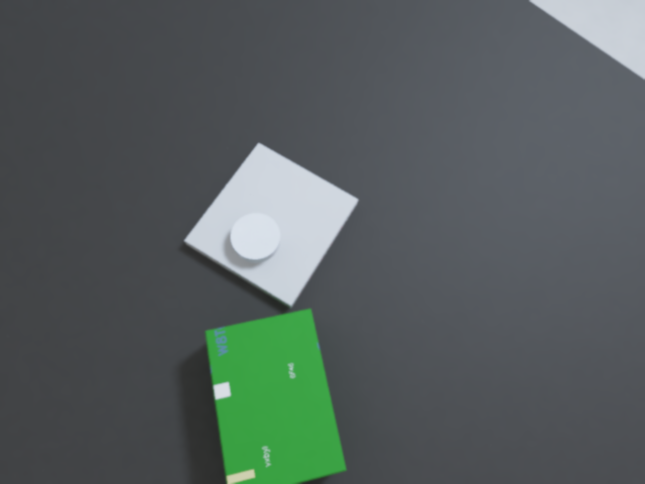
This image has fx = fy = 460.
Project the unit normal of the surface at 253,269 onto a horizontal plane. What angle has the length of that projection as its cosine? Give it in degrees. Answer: 90
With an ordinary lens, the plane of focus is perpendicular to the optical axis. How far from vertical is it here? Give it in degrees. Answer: 70
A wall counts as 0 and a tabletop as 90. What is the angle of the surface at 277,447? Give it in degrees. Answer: 90
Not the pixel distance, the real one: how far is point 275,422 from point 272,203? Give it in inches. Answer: 6.0
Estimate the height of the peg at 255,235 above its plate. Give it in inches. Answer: 0.4
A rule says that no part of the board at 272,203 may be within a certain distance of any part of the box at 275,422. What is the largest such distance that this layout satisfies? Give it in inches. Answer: 0.4
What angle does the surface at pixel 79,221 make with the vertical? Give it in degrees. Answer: 90
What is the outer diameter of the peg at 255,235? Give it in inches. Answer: 1.3
